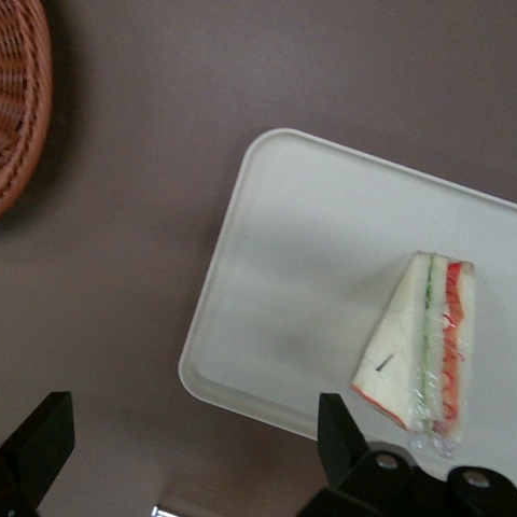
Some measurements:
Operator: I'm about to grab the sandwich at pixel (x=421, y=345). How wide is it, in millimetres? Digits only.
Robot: 77
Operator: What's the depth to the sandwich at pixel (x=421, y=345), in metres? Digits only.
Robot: 0.305
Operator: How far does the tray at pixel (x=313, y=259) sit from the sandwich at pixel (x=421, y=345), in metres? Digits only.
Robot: 0.111
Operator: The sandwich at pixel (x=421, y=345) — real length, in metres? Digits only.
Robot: 0.141
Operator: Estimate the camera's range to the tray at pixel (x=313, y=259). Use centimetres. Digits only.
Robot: 36.7
